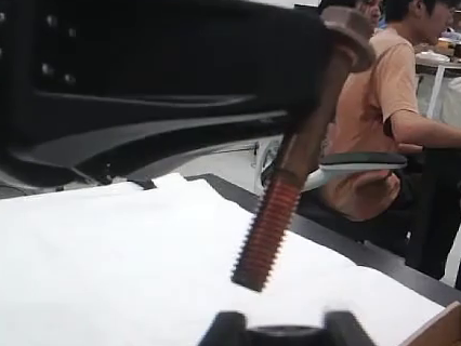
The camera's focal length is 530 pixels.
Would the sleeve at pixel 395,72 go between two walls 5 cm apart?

no

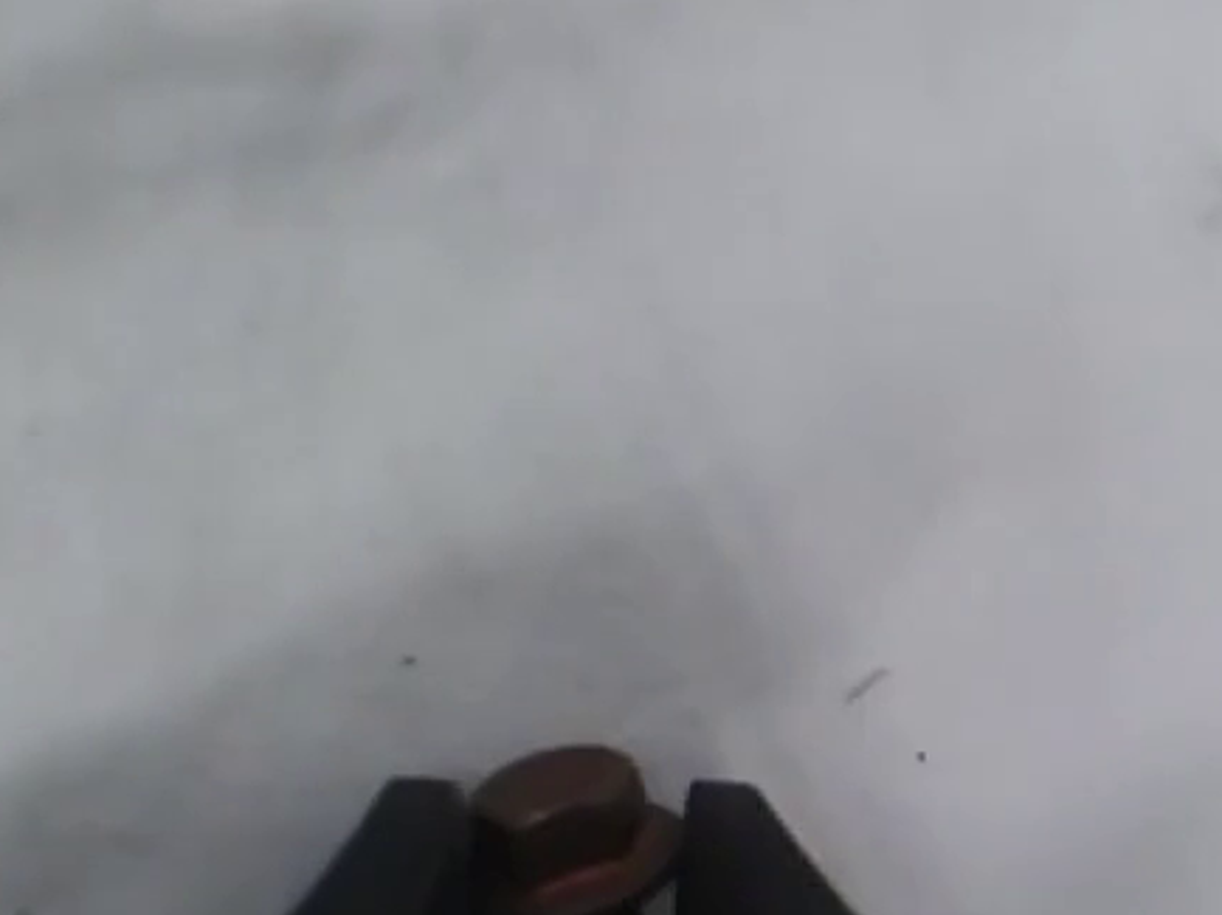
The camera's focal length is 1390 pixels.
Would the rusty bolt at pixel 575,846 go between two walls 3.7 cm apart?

yes

